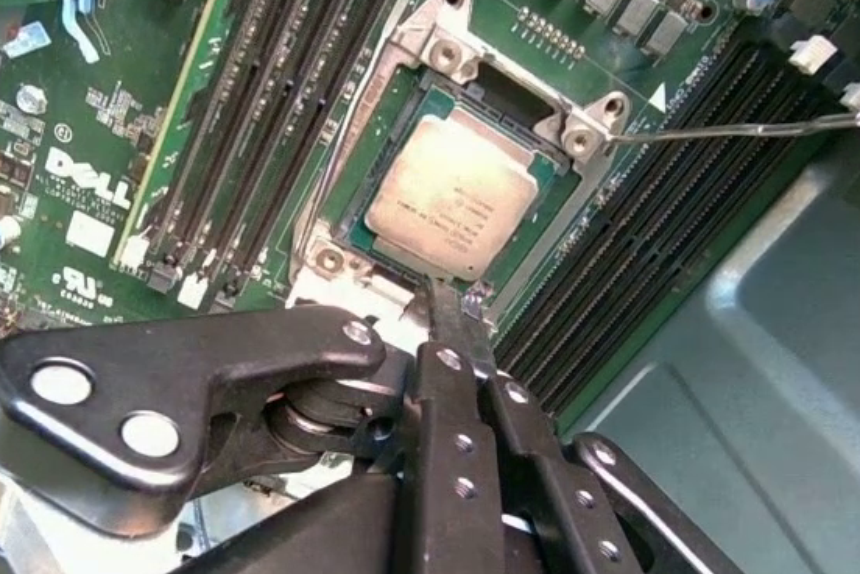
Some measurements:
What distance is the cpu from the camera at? 0.19 m
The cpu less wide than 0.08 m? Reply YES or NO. YES
